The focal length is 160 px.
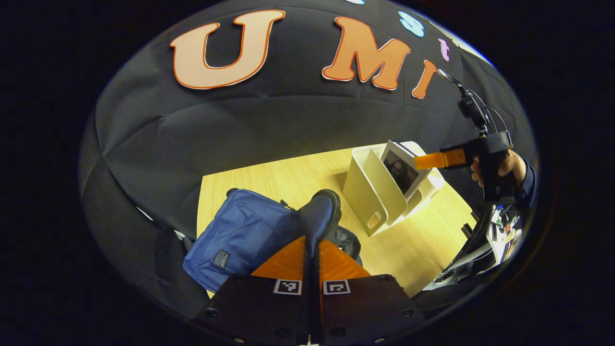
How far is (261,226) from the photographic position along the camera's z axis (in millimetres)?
324

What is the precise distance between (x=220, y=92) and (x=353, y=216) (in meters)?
0.601

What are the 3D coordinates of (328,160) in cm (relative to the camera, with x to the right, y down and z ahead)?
(9.2, -7.7, 66.3)

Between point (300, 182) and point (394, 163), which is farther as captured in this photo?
point (300, 182)

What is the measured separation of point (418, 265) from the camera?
1.019 feet

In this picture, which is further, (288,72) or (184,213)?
(184,213)

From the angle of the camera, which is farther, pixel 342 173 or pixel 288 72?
pixel 342 173

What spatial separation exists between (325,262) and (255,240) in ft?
0.829

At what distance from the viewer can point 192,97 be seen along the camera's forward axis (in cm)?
29.7

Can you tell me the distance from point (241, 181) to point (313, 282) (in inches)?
21.68

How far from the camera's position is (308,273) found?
0.081 meters

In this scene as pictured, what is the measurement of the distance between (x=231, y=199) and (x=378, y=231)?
1.414ft

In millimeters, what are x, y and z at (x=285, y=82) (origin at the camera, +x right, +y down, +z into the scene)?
(-64, -304, 364)

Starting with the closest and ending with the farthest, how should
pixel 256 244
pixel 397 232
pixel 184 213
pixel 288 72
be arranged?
1. pixel 256 244
2. pixel 288 72
3. pixel 397 232
4. pixel 184 213

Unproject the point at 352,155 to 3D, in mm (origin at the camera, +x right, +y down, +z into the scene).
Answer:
(131, -65, 425)

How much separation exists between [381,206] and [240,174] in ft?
1.718

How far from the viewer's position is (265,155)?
596 millimetres

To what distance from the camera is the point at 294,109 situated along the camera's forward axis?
460 millimetres

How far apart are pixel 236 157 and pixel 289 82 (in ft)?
1.192

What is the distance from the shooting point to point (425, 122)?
0.707 meters

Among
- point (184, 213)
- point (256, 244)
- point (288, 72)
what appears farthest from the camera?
point (184, 213)

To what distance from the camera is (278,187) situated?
1.794 feet

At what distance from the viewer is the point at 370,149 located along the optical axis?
0.448 metres
